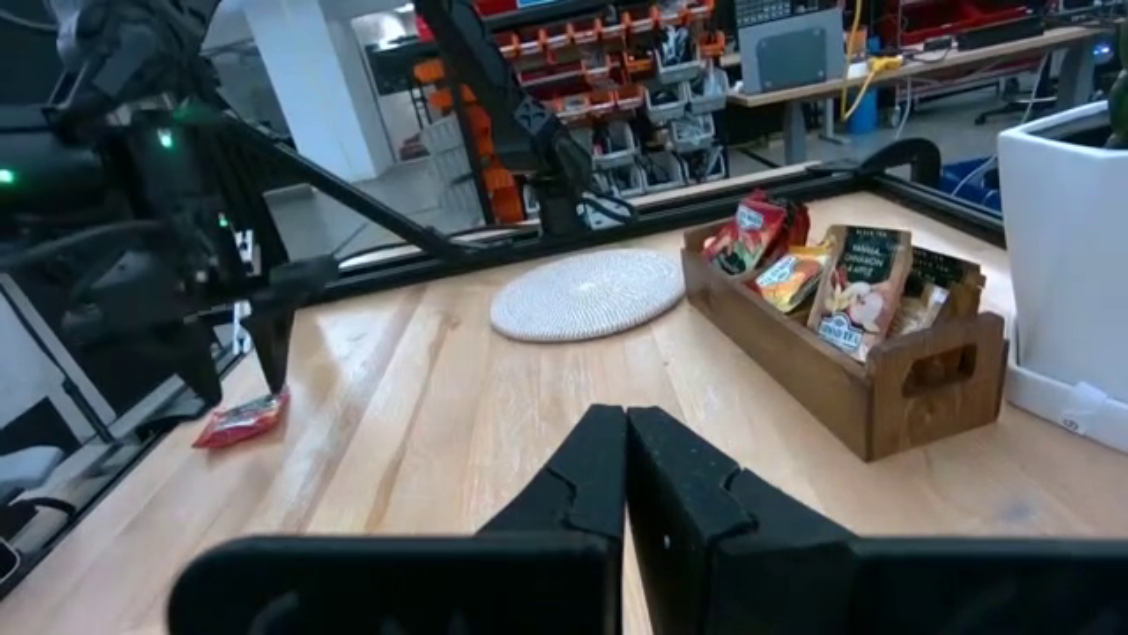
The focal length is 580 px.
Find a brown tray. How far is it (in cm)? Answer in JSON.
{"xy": [894, 403], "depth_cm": 28.3}
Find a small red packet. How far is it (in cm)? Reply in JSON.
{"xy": [237, 424], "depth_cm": 44.7}
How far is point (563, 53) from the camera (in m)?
2.006
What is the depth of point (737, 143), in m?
2.275
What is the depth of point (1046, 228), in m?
0.264
